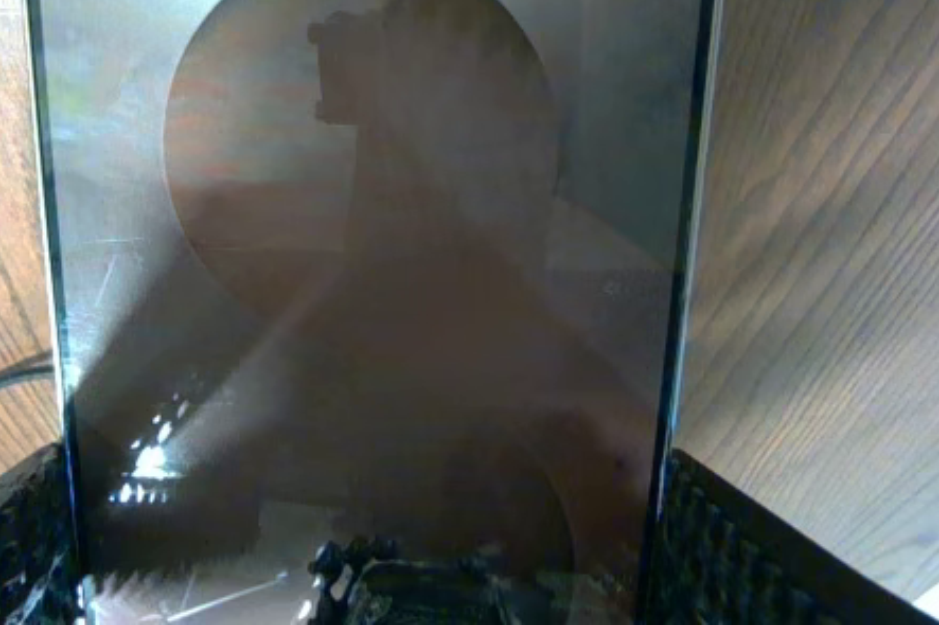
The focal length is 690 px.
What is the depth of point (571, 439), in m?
0.086
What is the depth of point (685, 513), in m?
0.081
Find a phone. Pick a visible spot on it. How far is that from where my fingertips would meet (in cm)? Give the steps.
Where the fingertips would meet: at (374, 488), depth ≈ 9.5 cm
Phone: at (371, 54), depth ≈ 7.5 cm
Ahead = object depth - fingertip depth = 7.5 - 9.5 = -2.0 cm
Right of the fingertips ≈ 0.0 cm
Down from the fingertips ≈ -5.5 cm
Distance = √(ahead² + right² + down²) = √((-2.0)² + 0.0² + (-5.5)²) = 5.9 cm
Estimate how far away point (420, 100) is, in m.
0.077
